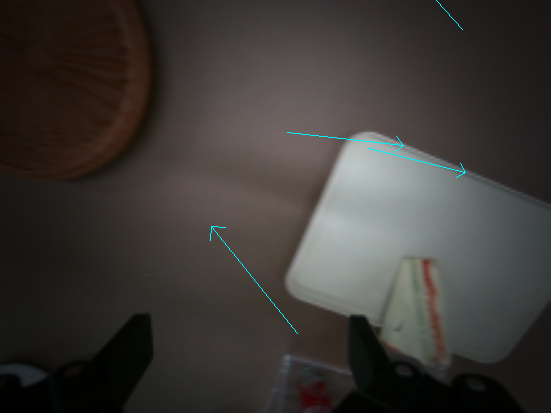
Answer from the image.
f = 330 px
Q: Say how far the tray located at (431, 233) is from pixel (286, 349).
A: 297 millimeters
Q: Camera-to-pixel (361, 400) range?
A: 84 millimeters
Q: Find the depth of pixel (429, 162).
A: 441 millimeters
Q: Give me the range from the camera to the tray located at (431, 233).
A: 475 millimeters
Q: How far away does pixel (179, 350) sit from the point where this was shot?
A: 565 millimeters
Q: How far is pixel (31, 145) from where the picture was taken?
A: 441 millimeters
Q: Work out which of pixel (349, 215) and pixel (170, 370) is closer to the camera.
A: pixel (349, 215)
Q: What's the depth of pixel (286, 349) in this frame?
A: 555 millimeters
